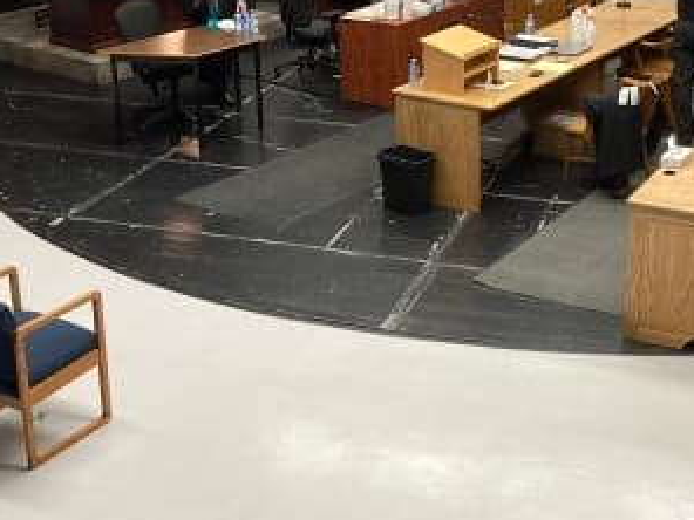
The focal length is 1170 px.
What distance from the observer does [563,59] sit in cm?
801

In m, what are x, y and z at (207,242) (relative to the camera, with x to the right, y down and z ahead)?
(-0.82, -0.11, 7.02)

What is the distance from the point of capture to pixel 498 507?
4.44 meters

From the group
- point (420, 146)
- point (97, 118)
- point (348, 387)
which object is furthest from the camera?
point (97, 118)

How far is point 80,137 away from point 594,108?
4.08 m

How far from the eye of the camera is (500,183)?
309 inches

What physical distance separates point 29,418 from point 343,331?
166 cm

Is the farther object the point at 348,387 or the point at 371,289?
the point at 371,289

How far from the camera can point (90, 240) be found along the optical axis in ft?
23.5

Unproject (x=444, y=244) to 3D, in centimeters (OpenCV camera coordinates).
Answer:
(57, -9, 690)

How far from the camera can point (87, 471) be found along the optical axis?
481 cm

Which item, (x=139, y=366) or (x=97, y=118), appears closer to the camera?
(x=139, y=366)

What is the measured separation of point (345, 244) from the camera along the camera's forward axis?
6934 mm

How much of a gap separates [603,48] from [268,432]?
14.6 ft

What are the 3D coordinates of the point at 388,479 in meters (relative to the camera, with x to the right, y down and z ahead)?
(0.16, 0.85, 4.64)

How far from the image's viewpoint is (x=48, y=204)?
778 centimetres

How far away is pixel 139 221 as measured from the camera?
742cm

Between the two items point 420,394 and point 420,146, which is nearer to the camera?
point 420,394

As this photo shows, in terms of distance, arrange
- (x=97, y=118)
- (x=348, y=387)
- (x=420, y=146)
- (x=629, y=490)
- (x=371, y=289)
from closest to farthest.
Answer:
(x=629, y=490) → (x=348, y=387) → (x=371, y=289) → (x=420, y=146) → (x=97, y=118)

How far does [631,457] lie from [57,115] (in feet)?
21.5

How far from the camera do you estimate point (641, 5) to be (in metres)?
9.64

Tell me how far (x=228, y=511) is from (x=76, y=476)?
696 millimetres

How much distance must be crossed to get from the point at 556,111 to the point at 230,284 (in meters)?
3.04
